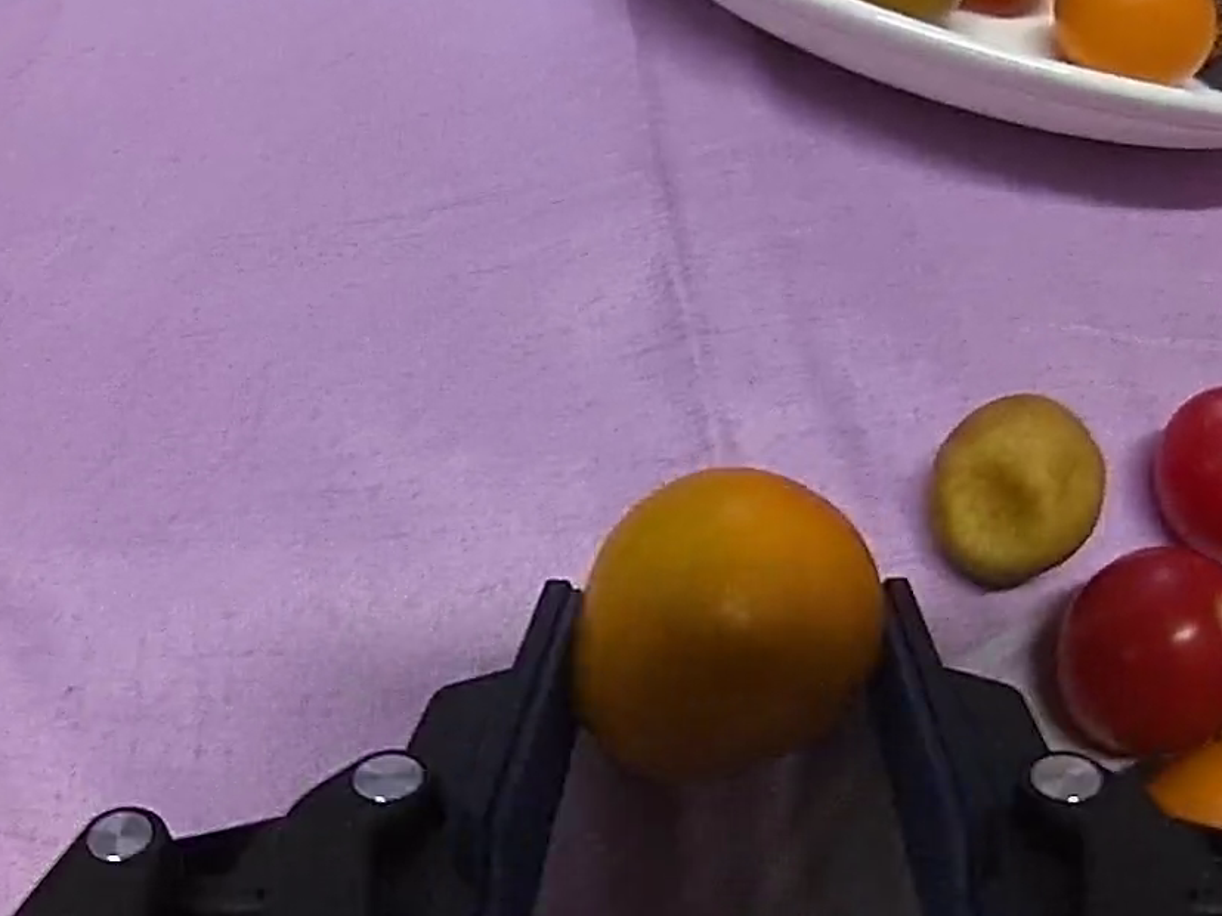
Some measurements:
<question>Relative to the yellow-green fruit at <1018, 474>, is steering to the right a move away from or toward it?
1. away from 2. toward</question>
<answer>2</answer>
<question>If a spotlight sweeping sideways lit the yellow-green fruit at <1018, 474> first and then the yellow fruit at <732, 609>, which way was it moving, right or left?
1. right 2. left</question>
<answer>2</answer>
